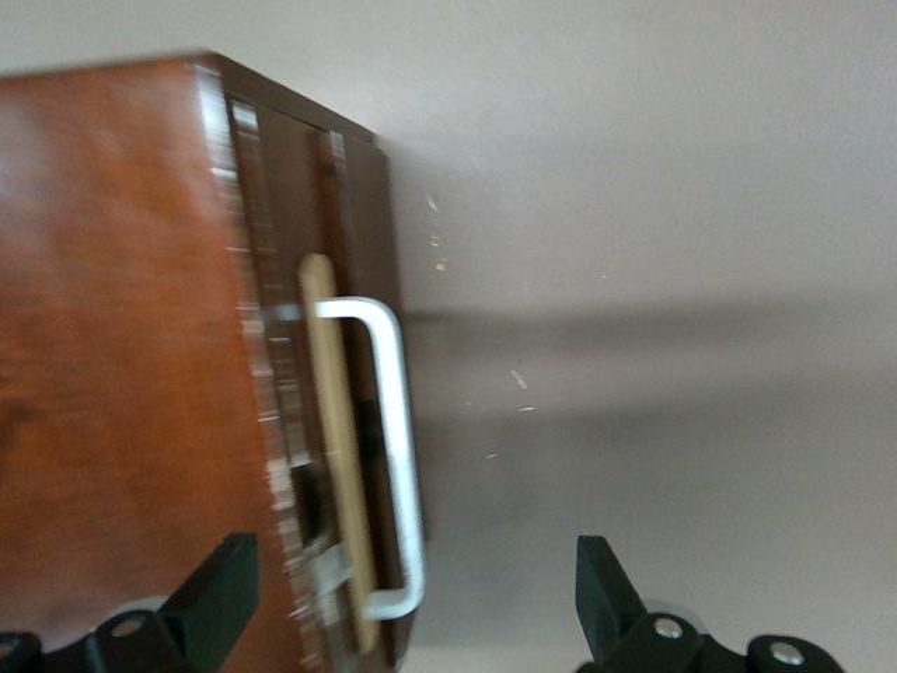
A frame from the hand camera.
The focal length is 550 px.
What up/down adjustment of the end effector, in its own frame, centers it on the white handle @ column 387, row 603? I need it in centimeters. It's 7.3 cm down.
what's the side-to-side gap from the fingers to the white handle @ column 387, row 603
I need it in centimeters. Just about 2.2 cm to the left.
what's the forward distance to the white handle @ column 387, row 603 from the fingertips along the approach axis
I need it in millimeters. 93 mm from the fingertips.
